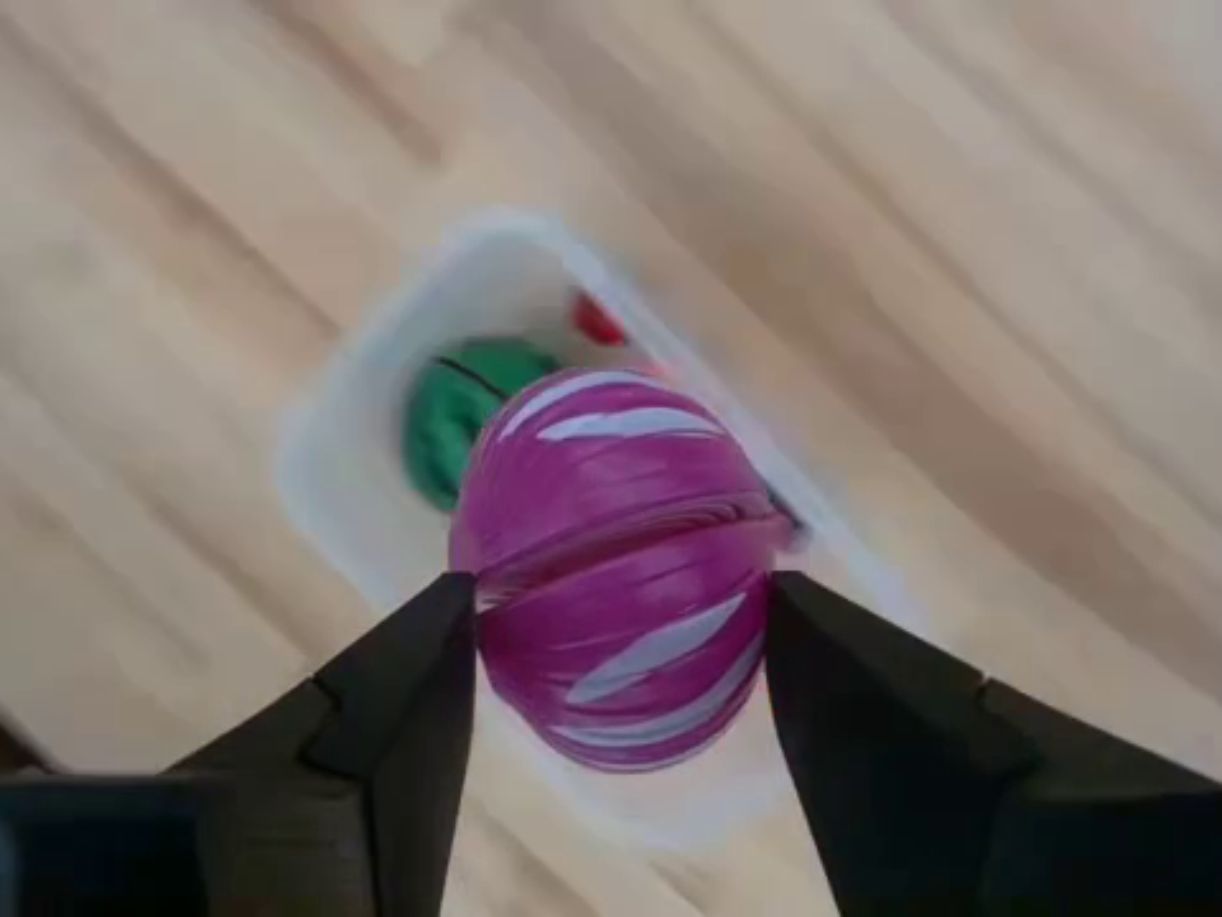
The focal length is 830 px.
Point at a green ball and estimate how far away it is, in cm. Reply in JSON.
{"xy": [487, 368], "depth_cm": 25.4}
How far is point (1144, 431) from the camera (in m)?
0.249
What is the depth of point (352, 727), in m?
0.065
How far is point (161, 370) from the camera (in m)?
0.351
